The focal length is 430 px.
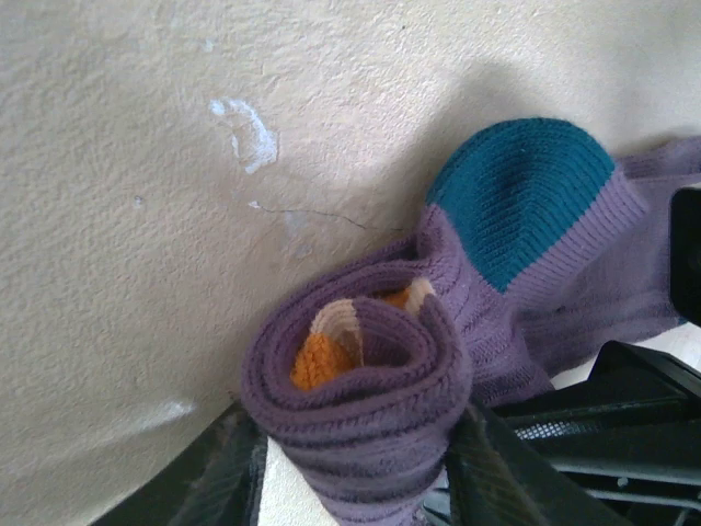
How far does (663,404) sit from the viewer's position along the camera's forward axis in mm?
115

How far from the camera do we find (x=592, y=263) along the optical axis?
0.443ft

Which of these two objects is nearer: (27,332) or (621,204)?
(27,332)

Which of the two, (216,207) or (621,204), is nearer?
(216,207)

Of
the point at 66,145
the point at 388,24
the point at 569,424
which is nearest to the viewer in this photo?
the point at 66,145

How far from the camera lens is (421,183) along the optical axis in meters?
0.106

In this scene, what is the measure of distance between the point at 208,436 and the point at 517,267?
3.50 inches

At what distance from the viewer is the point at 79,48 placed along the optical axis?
0.061 metres

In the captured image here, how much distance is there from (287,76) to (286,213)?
2.6 cm

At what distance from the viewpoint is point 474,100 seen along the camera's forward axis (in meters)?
0.108

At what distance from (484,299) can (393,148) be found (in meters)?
0.048

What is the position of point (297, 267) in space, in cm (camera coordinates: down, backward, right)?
(0.2, -9.3, -1.1)

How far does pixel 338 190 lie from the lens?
9.3cm

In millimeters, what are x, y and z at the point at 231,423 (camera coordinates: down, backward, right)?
(29, -76, -20)

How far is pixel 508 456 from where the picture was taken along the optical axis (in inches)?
2.51

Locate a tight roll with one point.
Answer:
[362,374]

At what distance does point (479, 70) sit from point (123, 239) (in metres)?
0.090

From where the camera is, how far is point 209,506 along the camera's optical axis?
0.198 ft
